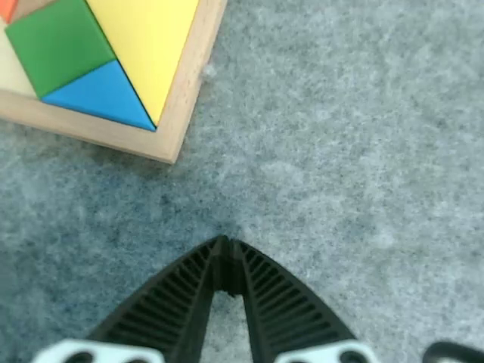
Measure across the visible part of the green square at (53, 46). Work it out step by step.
Actual size ~ 3.3 cm
Edge pixels: (21, 63), (97, 24)
Apparent size = sqrt((97 - 21)**2 + (63 - 24)**2) = 85 px
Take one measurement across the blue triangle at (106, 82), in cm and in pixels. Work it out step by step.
Actual size ~ 2.3 cm
Edge pixels: (98, 116), (113, 60)
Apparent size = sqrt((113 - 98)**2 + (116 - 60)**2) = 58 px
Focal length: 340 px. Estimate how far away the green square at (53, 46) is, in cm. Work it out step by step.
Distance = focal length * actual size / apparent size = 340 * 3.3 / 85 = 13.2 cm
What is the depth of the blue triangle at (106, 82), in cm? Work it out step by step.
Distance = focal length * actual size / apparent size = 340 * 2.3 / 58 = 13.5 cm
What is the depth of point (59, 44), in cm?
13.3
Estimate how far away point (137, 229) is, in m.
0.13
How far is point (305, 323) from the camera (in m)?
0.09
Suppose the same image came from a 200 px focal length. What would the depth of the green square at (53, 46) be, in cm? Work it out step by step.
Distance = focal length * actual size / apparent size = 200 * 3.3 / 85 = 7.8 cm
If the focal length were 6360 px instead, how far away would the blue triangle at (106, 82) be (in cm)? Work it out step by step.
Distance = focal length * actual size / apparent size = 6360 * 2.3 / 58 = 252.2 cm
